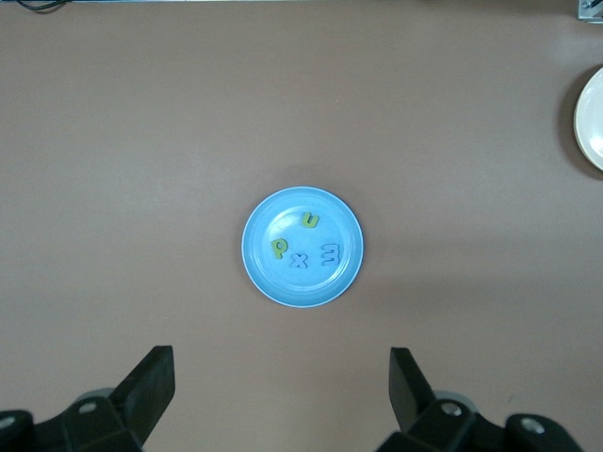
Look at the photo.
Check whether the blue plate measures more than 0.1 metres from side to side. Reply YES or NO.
YES.
